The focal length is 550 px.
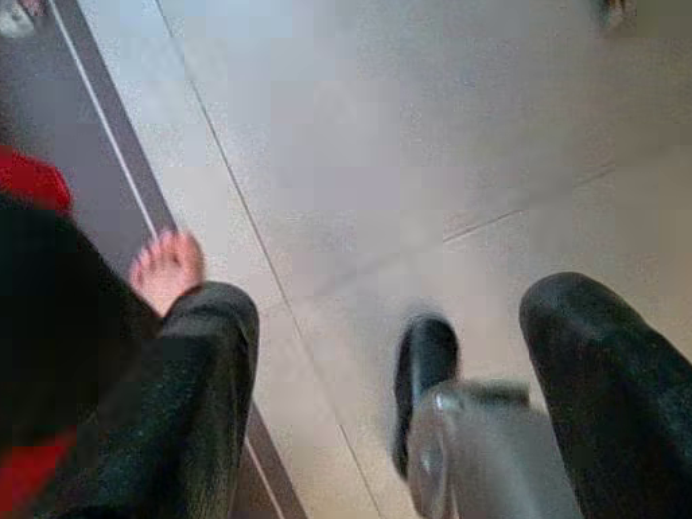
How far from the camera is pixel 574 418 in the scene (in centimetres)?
8.4

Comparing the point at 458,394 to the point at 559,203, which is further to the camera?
the point at 559,203

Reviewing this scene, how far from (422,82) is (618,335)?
0.617 m

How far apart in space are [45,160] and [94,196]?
7.8 centimetres

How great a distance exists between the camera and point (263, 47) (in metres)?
0.658

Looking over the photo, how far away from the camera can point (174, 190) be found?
2.173 ft

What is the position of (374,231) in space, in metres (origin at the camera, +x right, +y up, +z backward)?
(0.034, 0.033, -0.650)

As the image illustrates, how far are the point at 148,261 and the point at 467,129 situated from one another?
0.414m

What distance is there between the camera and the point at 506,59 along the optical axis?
643 millimetres

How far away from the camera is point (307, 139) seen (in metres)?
0.654

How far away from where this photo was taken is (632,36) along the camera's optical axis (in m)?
0.636

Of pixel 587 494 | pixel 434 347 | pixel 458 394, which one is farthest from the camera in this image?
pixel 434 347

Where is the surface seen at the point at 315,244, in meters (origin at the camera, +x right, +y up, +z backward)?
(-0.036, 0.018, -0.653)

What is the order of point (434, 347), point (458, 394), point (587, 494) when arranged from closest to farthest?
point (587, 494) < point (458, 394) < point (434, 347)

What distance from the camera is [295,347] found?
25.77 inches

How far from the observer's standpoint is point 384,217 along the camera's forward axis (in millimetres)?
649

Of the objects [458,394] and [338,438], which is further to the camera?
[338,438]

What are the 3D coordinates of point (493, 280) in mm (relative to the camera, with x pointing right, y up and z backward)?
(176, -25, -643)

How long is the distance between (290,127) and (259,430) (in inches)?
14.62

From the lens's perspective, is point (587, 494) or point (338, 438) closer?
point (587, 494)

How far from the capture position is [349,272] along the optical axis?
0.651 m

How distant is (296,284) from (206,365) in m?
0.585

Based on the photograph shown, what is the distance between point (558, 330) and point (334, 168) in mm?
580
